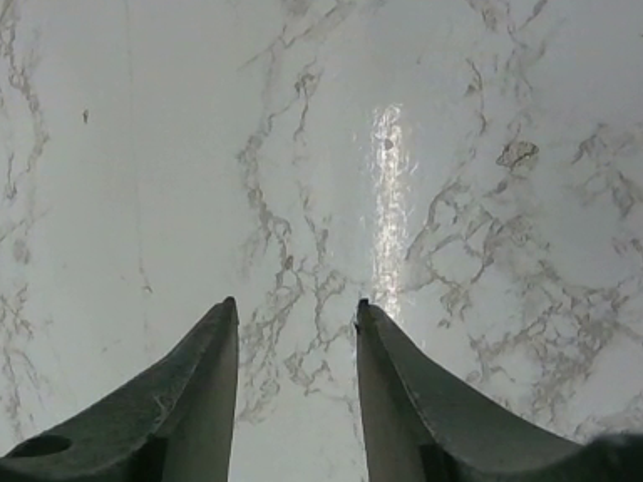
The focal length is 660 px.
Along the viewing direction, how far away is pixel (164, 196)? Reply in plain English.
The camera depth at pixel (164, 196) is 27.8 centimeters.
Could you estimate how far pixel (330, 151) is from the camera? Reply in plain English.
The picture puts pixel (330, 151) at a depth of 24.0 centimeters.
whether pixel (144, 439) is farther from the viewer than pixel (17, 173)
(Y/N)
N
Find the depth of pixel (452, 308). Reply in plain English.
Measured from the camera, pixel (452, 308) is 23.2 centimeters away.
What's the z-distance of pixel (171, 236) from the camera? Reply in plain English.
Measured from the camera, pixel (171, 236) is 28.1 centimeters away.
